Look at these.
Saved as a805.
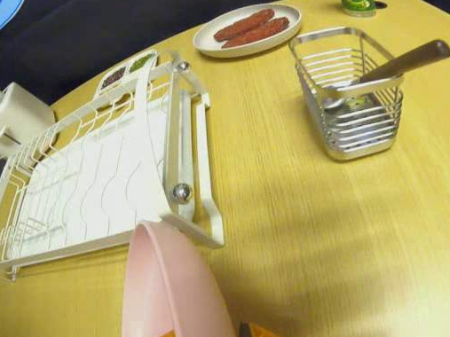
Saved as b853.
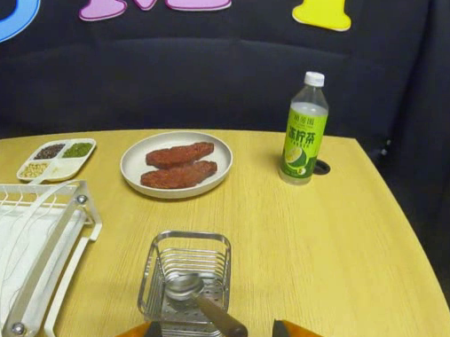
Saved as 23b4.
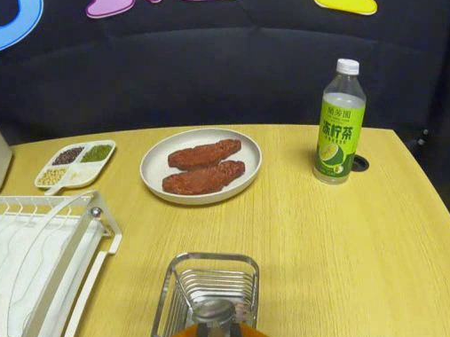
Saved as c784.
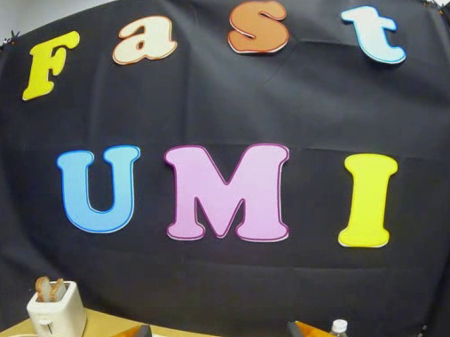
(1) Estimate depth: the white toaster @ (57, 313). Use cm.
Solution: In camera coordinates, the white toaster @ (57, 313) has a depth of 55.9 cm.
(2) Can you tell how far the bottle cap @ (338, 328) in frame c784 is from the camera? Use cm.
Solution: Measured from the camera, the bottle cap @ (338, 328) in frame c784 is 43.0 cm away.
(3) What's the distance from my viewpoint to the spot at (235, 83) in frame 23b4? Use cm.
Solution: The distance between the lens and the spot at (235, 83) in frame 23b4 is 64.9 cm.
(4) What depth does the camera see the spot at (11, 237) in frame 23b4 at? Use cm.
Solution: The camera sees the spot at (11, 237) in frame 23b4 at a depth of 37.8 cm.
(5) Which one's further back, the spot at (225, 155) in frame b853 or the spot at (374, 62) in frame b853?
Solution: Ranking the spot at (225, 155) in frame b853 and the spot at (374, 62) in frame b853 by depth, the farther comes out as the spot at (374, 62) in frame b853.
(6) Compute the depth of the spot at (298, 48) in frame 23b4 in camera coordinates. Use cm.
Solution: The z-distance from the camera to the spot at (298, 48) in frame 23b4 is 59.5 cm.
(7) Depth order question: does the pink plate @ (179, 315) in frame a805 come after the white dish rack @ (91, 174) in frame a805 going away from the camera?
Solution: No.
